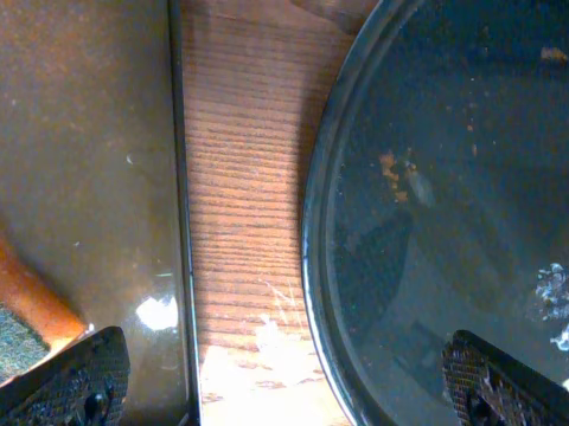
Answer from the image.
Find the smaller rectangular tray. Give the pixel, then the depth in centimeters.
(46, 118), 17cm

